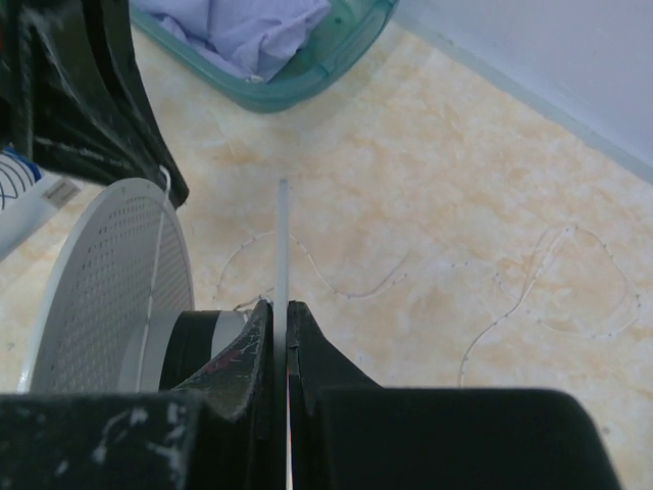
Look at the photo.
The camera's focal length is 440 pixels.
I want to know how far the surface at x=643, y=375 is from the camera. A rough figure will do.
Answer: 18 inches
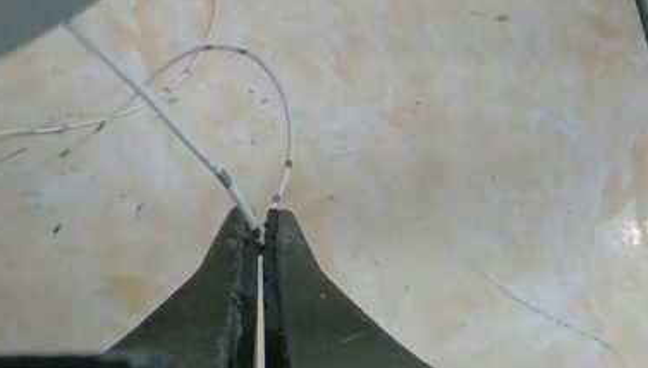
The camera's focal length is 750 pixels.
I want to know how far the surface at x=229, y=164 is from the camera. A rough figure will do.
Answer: 13 inches
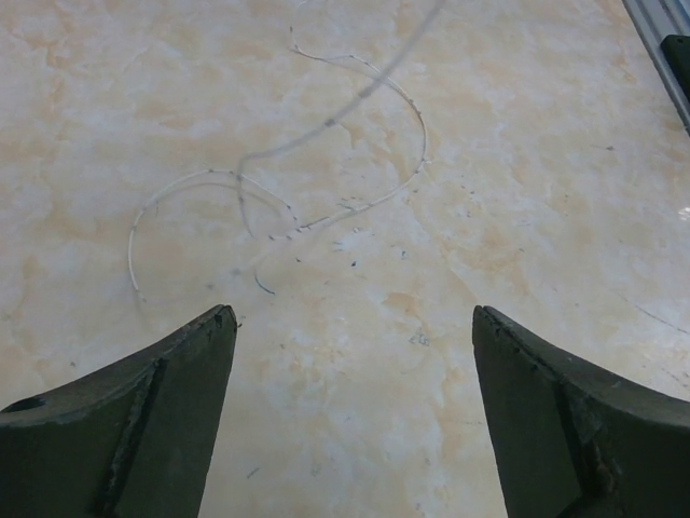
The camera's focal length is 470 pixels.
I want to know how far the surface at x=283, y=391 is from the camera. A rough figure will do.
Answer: 10 inches
